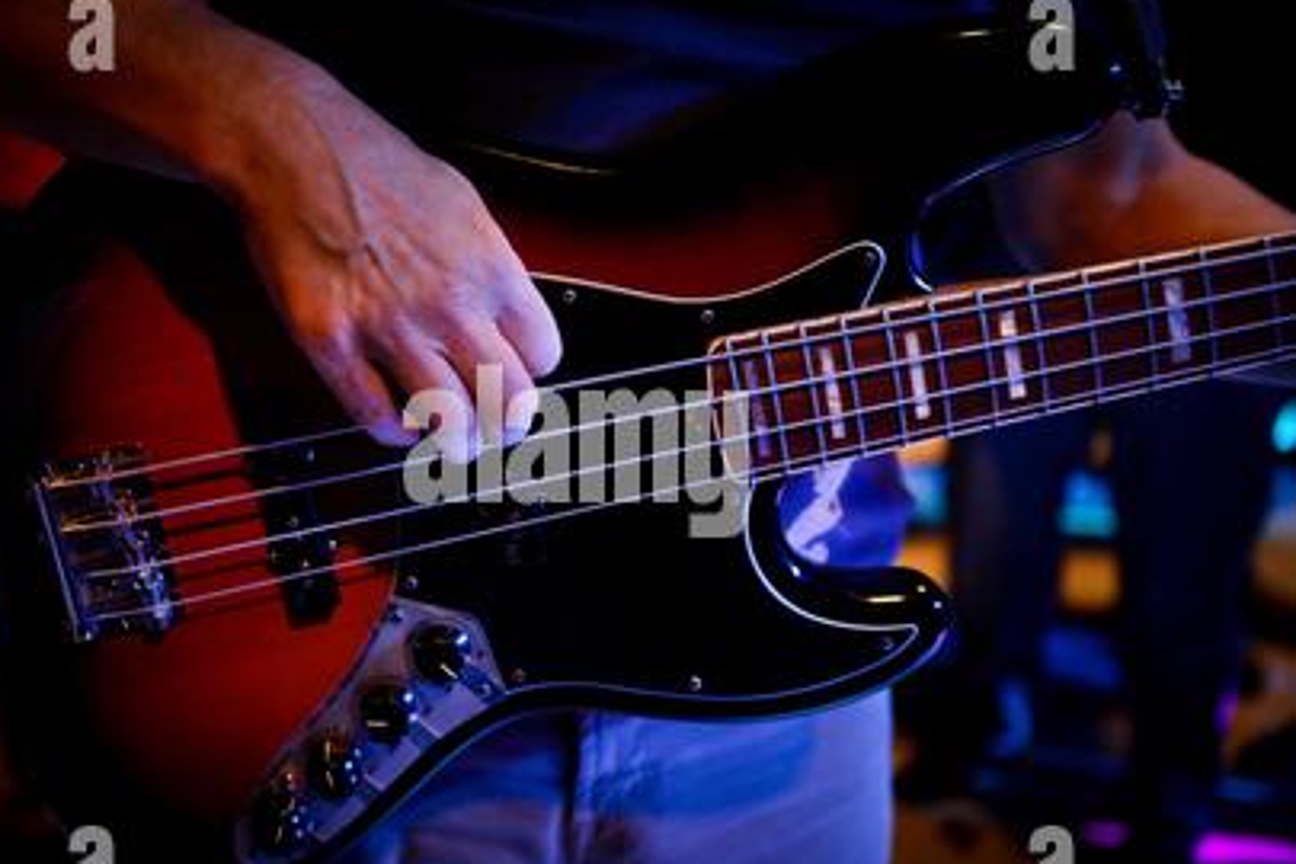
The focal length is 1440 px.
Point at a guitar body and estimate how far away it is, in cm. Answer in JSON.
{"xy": [337, 587], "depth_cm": 61.4}
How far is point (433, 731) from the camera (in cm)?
62.3
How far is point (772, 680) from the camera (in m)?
0.63
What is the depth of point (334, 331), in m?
0.54
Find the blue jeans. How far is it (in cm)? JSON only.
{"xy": [651, 804], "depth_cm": 67.5}
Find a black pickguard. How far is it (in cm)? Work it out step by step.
Pixel: (676, 580)
Opposite edges: (414, 523), (913, 664)
Size in pixels = sqrt((913 - 414)^2 + (664 - 523)^2) = 519 px
Actual size: about 22.5 cm
Depth = focal length * actual size / size in pixels = 1440 * 22.5 / 519 = 62.4 cm
